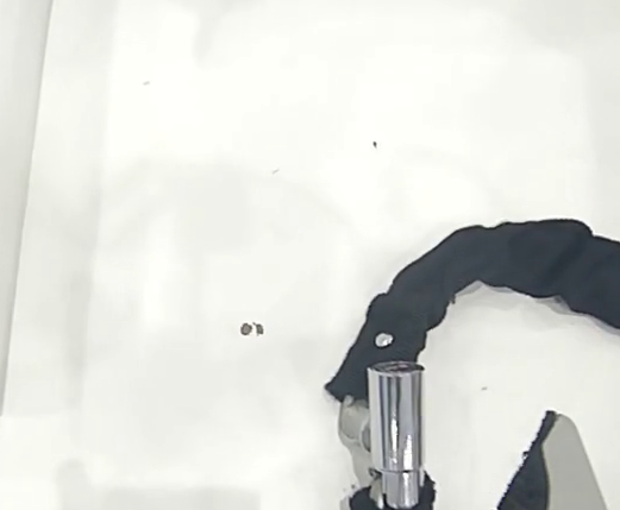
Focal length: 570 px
Would pixel 390,460 be farther from the viewpoint than pixel 36,270? Return a boolean.
False
Is it pixel 371,63 or pixel 129,252 that's closer to the camera?
Pixel 129,252 is nearer.
Pixel 104,266 is how far from the camera in centimeters?
24.1 cm.
Less than 40 cm between the lens and pixel 343,260? Return a boolean.
True
